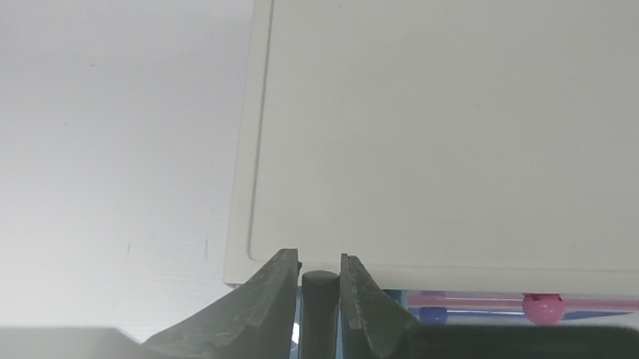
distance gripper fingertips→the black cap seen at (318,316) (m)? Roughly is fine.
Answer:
roughly 0.02 meters
